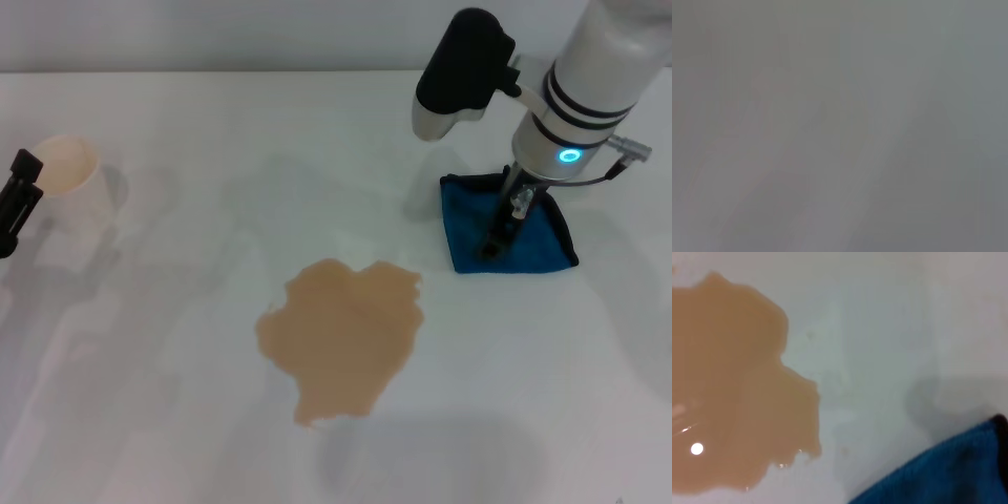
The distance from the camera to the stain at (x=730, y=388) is 7.1 inches.
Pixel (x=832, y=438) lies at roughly 7.3 inches from the camera.
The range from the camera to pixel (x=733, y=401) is 7.1 inches.
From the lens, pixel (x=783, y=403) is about 7.2 inches away.
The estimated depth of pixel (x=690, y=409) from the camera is 7.0 inches.
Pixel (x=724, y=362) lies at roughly 7.2 inches from the camera.
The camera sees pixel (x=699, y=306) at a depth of 7.3 inches.
